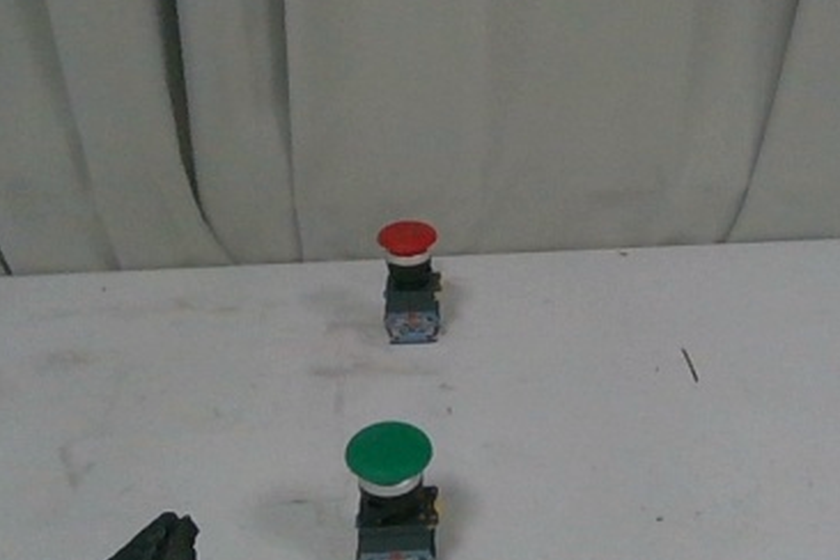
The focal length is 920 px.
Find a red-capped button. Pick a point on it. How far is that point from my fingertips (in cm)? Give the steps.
Where the fingertips would meet: pixel (528, 517), depth: about 10.0 cm
Red-capped button: pixel (405, 237), depth: about 58.2 cm
Forward = object depth - fingertip depth = 58.2 - 10.0 = 48.2 cm
Right of the fingertips: about -4.1 cm
Down from the fingertips: about -7.0 cm
Straight-line distance = sqrt(forward^2 + right^2 + down^2) = sqrt(48.2^2 + (-4.1)^2 + (-7.0)^2) = 48.9 cm
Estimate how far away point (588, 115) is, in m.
0.638
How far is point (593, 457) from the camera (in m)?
0.505
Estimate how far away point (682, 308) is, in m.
0.638
